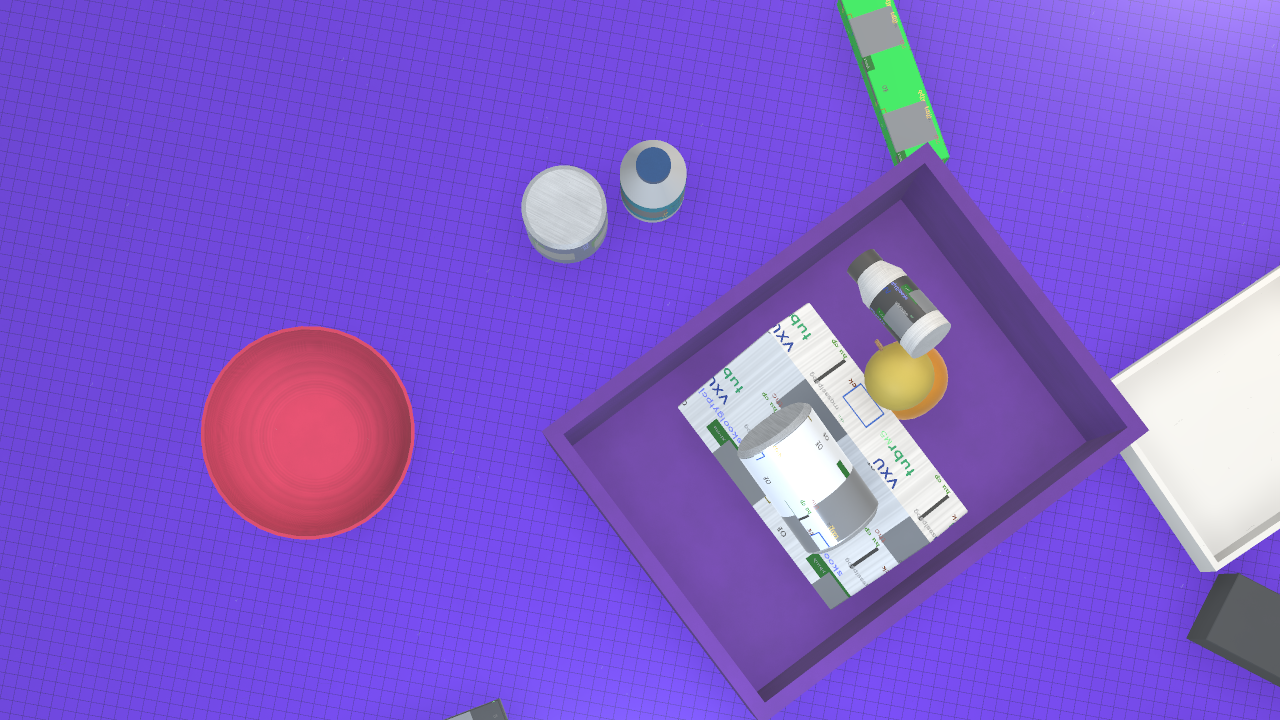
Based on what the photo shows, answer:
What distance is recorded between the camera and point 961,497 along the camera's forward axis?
8.406 feet

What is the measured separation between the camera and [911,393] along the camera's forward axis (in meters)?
2.402

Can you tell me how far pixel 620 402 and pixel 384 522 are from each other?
0.253m

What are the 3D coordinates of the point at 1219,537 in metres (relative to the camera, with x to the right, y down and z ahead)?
(0.519, 0.159, 2.559)

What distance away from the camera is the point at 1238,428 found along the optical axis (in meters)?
2.567

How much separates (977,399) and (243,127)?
2.323 feet

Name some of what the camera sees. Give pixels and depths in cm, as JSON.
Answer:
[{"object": "can", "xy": [565, 214], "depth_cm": 247.5}]

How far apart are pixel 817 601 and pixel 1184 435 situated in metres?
0.362

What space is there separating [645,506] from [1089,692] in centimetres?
43.0

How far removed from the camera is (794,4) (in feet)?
8.538

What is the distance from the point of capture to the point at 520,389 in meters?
2.573

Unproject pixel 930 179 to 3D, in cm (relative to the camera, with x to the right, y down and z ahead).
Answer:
(24.4, -15.1, 239.4)

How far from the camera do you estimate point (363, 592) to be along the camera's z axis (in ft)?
8.392

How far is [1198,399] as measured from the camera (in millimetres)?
2570

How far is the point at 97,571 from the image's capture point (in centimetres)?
255.9
